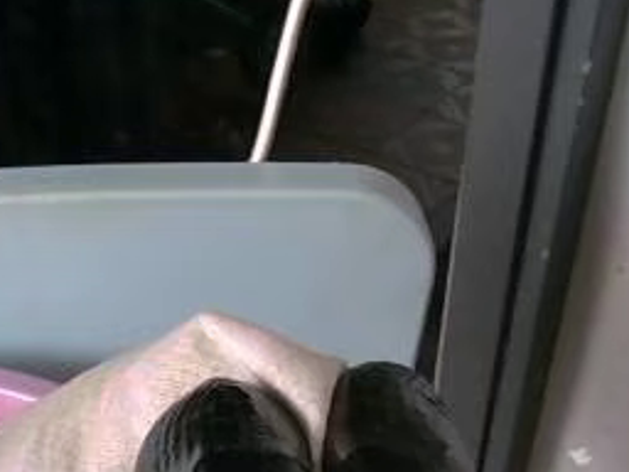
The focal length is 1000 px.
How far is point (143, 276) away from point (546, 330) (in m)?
0.505

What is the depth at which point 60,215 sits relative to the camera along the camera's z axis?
1.225ft

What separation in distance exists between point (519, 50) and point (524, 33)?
14 mm

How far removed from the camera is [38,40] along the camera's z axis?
4.067ft

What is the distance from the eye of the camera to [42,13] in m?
1.241

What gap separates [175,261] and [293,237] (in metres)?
0.047

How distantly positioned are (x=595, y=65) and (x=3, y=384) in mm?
468

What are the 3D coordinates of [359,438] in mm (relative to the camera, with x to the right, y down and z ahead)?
(4, 17, 81)

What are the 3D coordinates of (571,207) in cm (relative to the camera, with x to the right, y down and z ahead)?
(18.5, -1.8, 75.0)

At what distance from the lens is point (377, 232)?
38.8cm

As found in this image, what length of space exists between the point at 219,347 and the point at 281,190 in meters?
0.278

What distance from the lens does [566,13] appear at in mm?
679

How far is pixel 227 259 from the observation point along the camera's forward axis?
387 millimetres

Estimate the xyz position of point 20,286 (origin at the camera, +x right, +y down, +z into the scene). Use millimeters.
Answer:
(-115, 20, 382)

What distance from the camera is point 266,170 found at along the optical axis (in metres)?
0.386

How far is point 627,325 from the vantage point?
820mm

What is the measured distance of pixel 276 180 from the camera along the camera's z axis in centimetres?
38.2
